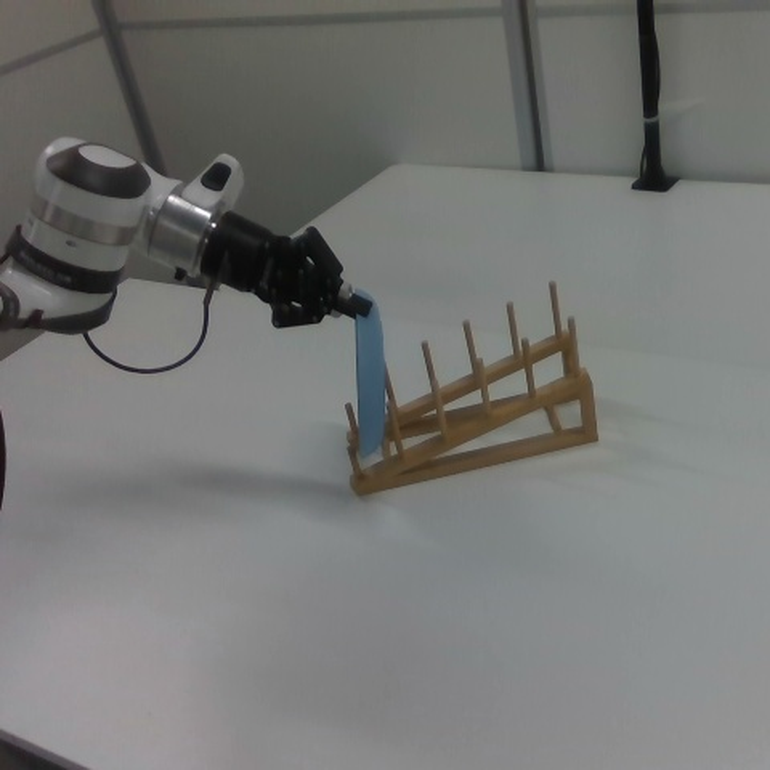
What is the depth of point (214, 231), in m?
1.022
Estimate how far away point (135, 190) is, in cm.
94.0
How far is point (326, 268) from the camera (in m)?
1.033
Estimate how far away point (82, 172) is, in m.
0.907
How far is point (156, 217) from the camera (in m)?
1.004
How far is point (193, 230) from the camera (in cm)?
100.5
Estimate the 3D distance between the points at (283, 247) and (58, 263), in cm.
21.8
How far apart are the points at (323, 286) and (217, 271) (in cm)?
11.1
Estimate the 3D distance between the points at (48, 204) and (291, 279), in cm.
24.4
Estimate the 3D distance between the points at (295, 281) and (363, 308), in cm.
7.7
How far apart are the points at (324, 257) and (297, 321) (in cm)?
8.9
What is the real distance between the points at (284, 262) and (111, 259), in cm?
17.4
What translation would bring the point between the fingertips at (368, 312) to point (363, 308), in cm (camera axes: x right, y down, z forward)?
-0.3, -0.3, -1.2
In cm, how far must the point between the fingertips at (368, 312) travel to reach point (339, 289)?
4.1
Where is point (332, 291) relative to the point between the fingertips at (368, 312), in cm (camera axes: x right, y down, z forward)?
-3.4, -2.1, -2.4
